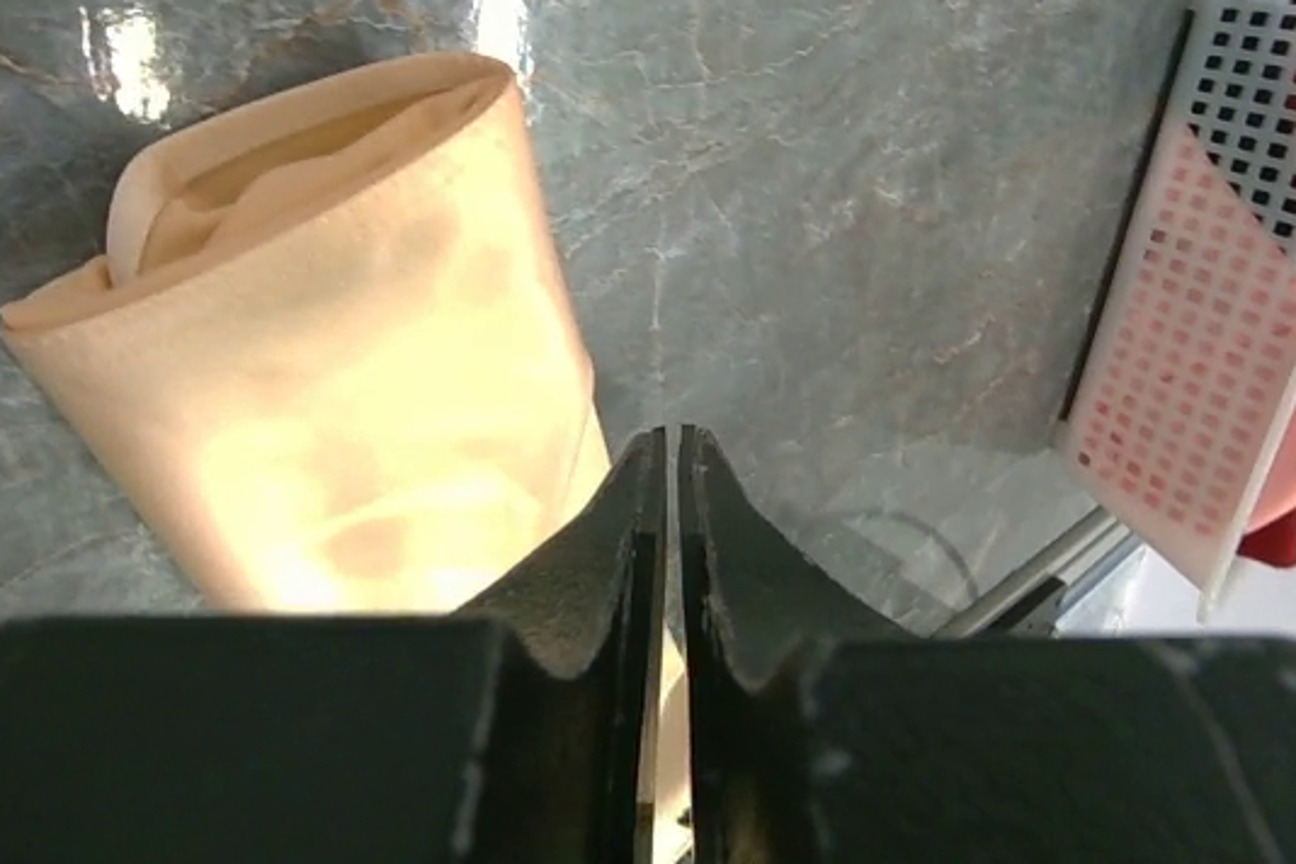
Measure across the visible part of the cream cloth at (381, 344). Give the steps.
Real size ~ 8.8 cm
Opposite edges: (75, 426), (567, 296)
Apparent size = sqrt((567 - 75)**2 + (426 - 296)**2) = 509 px
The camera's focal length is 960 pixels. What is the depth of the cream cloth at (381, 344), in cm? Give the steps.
Depth = focal length * real size / apparent size = 960 * 8.8 / 509 = 16.6 cm
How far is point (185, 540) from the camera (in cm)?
16.0
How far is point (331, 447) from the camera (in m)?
0.167
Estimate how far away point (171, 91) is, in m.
0.154
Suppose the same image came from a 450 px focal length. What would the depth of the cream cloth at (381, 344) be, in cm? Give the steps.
Depth = focal length * real size / apparent size = 450 * 8.8 / 509 = 7.8 cm
